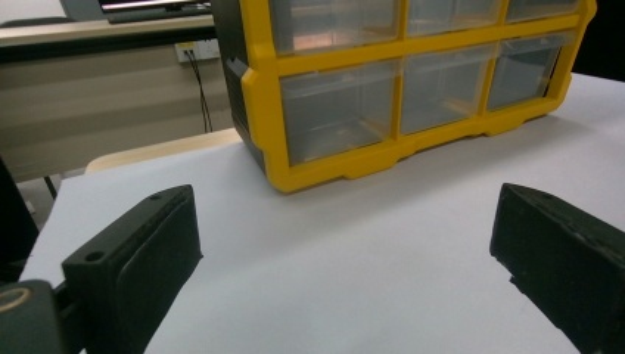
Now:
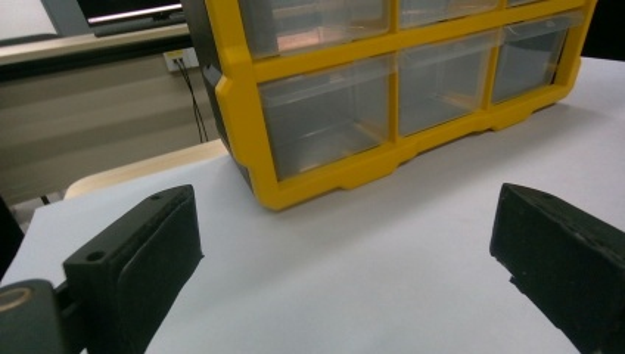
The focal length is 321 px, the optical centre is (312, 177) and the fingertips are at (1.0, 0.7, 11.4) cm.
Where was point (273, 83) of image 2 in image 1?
[293, 78]
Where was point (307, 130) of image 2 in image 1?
[317, 123]
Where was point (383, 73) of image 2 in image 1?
[390, 75]
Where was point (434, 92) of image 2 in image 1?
[435, 96]
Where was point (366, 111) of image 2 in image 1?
[371, 110]
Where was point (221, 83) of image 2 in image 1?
[248, 74]
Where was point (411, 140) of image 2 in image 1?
[411, 139]
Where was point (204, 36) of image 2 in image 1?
[232, 31]
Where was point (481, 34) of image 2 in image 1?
[480, 46]
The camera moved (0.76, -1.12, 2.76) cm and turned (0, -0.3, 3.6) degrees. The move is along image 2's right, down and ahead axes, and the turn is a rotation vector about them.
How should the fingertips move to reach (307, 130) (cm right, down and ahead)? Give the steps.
Same point in image 1: (317, 123)
Lens distortion: small
Corrected for the turn = (317, 123) rotated by (0, 0.3, -3.6) degrees = (315, 123)
Parallax in x = 315 − 307 = 8 px, too small to triangulate
Depth ≈ 25.6 cm
Right of the camera = (x − centre x) × depth ÷ focal length = (307 − 312) × 25.6 ÷ 321 = -0.4 cm
Down from the camera = (y − centre y) × depth ÷ focal length = (130 − 177) × 25.6 ÷ 321 = -3.7 cm
From the fingertips = (right, down, depth) − fingertips = (-0.4, -3.7, 25.6) − (1.0, 0.7, 11.4) = (-1.4, -4.4, 14.2) cm
If I closed now, would that point be between the fingertips? no
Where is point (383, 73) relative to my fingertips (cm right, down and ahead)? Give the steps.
Same point in image 1: (390, 75)
Lens distortion: small
Corrected for the turn = (390, 75) rotated by (0, 0.3, -3.6) degrees = (385, 70)
Parallax in y = 70 − 73 = -3 px, too small to triangulate
Depth ≈ 25.0 cm
Right of the camera = (x − centre x) × depth ÷ focal length = (383 − 312) × 25.0 ÷ 321 = 5.5 cm
Down from the camera = (y − centre y) × depth ÷ focal length = (73 − 177) × 25.0 ÷ 321 = -8.1 cm
From the fingertips = (right, down, depth) − fingertips = (5.5, -8.1, 25.0) − (1.0, 0.7, 11.4) = (4.5, -8.8, 13.6) cm
If I closed now, would that point be between the fingertips? no
